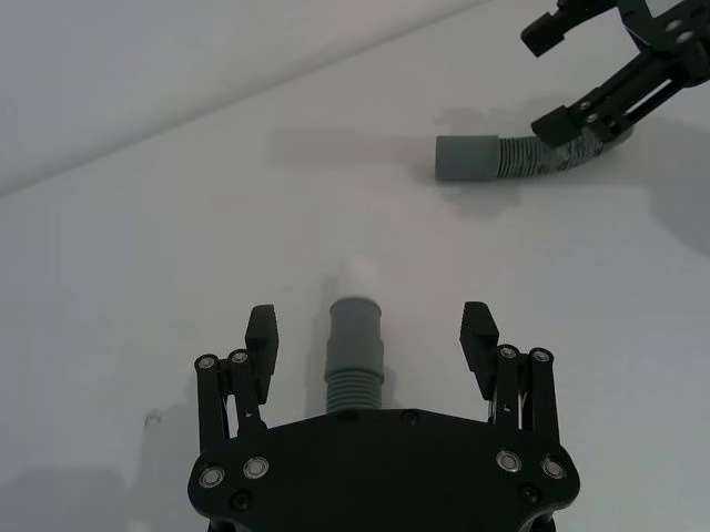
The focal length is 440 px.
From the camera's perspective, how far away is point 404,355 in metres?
0.23

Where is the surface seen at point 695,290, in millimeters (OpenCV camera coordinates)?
(181, 12, 230)

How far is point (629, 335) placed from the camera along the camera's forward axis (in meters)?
0.22

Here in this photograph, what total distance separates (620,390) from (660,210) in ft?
0.41

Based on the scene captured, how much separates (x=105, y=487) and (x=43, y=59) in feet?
0.89

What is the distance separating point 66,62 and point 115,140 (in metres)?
0.07

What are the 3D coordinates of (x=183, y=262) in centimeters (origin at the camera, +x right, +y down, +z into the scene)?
(-11.0, -0.4, 28.2)

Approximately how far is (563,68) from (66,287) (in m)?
0.41

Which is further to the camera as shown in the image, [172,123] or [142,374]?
[172,123]

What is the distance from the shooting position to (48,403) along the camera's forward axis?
0.23 metres

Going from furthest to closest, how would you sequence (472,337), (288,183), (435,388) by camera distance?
(288,183) → (435,388) → (472,337)

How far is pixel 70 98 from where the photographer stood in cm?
31.1

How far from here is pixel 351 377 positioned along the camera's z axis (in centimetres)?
18.9

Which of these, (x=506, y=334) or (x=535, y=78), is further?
(x=535, y=78)

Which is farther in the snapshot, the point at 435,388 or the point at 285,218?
the point at 285,218

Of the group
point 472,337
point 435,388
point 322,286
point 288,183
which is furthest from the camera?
point 288,183

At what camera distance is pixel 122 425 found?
219 mm

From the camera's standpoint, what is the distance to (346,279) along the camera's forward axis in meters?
0.26

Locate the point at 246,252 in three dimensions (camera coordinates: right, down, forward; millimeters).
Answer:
(-69, -10, 281)

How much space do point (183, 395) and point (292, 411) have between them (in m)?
0.06

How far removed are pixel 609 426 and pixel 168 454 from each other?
0.676 feet

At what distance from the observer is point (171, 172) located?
0.34 meters

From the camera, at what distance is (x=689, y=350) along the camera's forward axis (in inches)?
8.34
